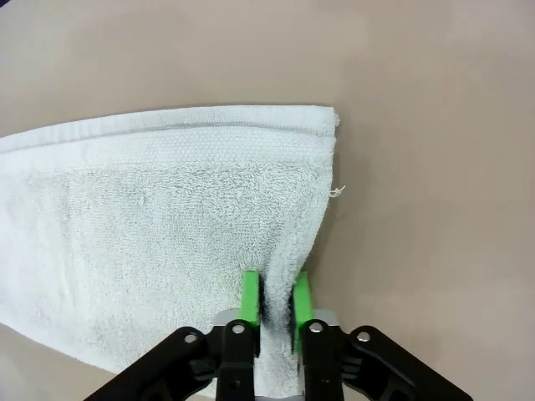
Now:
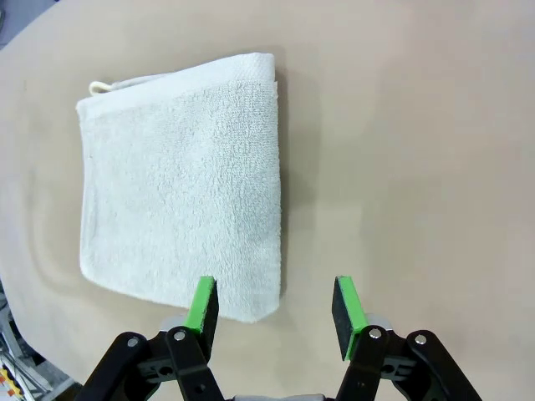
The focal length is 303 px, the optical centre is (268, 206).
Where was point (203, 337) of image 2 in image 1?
on the gripper
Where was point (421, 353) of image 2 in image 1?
on the gripper
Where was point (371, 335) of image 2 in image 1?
on the gripper
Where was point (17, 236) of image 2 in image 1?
out of view
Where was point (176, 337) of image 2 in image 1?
on the gripper
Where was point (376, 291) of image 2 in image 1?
hidden
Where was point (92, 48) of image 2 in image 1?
out of view
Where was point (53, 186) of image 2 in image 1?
out of view
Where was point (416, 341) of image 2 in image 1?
on the gripper
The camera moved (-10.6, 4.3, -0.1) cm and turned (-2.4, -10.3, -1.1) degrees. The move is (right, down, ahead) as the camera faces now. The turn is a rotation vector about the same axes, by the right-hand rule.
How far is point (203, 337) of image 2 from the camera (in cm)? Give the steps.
Match in image 1: it moves with the camera, so can't triangulate
Depth ≈ 10.6 cm
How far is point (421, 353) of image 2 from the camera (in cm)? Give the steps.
Match in image 1: it moves with the camera, so can't triangulate
Depth ≈ 8.2 cm
